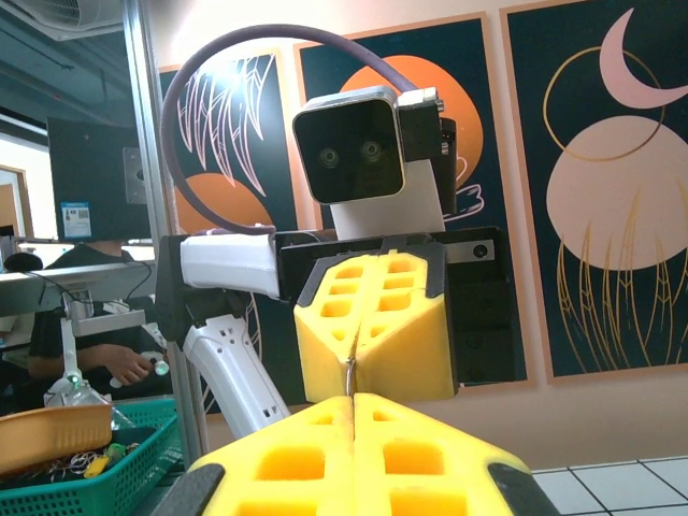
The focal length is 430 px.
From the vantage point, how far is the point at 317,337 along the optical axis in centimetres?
12.7

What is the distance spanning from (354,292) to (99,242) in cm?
82.6

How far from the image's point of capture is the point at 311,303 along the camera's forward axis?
0.147 m

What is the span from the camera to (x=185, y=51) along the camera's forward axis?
73.9cm

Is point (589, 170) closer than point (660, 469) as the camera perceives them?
No

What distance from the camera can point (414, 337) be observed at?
0.123 meters

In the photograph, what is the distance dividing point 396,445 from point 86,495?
661mm

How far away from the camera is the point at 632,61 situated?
2.228 ft

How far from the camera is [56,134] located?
759 mm

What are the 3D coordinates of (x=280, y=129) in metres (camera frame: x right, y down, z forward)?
(-0.109, -0.228, 0.729)

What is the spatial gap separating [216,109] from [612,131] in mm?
664

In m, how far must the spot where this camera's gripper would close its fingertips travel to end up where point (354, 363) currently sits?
0.022

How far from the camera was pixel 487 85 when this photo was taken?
69.8 cm

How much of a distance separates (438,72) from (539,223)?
30.1 centimetres

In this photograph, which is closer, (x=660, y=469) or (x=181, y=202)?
(x=660, y=469)

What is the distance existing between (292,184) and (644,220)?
584mm

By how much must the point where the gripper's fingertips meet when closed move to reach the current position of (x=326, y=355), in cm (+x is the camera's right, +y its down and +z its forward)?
(-0.7, -0.8, 3.0)

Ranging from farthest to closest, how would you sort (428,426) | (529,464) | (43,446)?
(529,464), (43,446), (428,426)

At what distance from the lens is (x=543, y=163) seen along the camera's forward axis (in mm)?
697

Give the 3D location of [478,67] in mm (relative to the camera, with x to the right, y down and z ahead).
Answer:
(224, -323, 698)

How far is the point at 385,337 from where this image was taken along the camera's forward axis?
0.391ft

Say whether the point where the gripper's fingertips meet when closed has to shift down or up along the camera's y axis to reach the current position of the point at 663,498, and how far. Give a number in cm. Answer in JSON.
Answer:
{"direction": "down", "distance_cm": 26.1}

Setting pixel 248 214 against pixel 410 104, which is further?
pixel 248 214

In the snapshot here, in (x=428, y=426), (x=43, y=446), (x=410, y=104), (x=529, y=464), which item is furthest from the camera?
(x=529, y=464)

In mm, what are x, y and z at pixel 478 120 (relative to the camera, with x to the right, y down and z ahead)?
(224, -235, 701)

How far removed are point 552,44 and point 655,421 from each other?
2.085 feet

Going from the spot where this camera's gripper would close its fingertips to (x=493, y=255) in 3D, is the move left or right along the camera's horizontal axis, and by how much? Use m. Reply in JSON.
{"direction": "right", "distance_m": 0.064}
